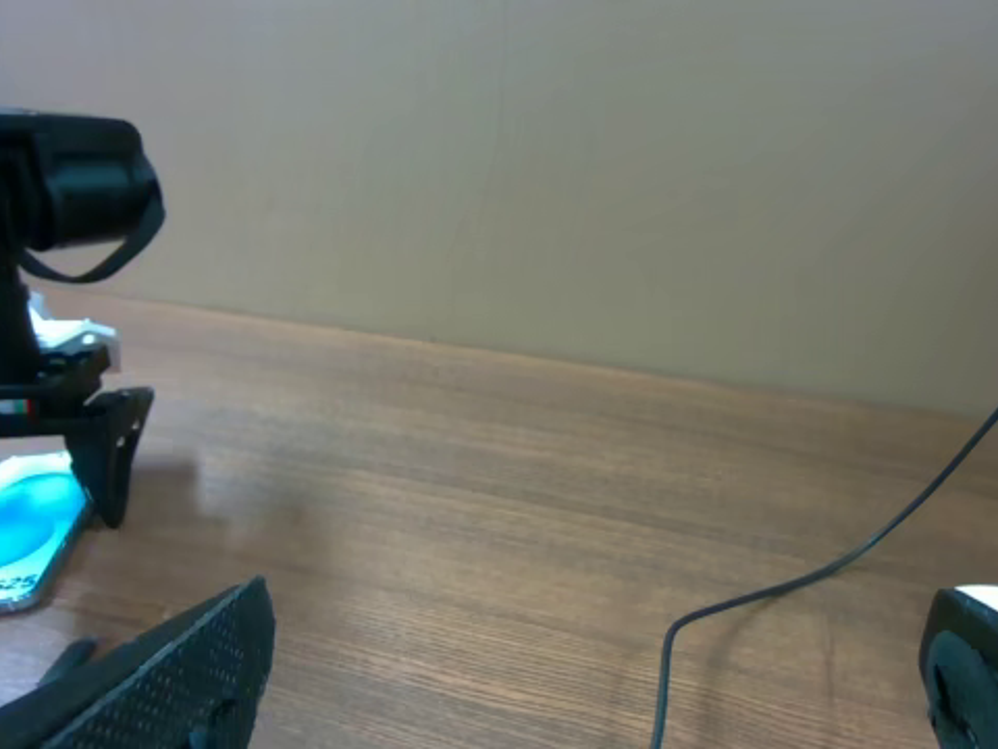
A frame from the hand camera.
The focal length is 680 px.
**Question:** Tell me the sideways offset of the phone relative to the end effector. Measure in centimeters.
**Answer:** Roughly 32.7 cm left for the phone.

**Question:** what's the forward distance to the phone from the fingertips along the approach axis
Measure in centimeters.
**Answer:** 22.6 cm.

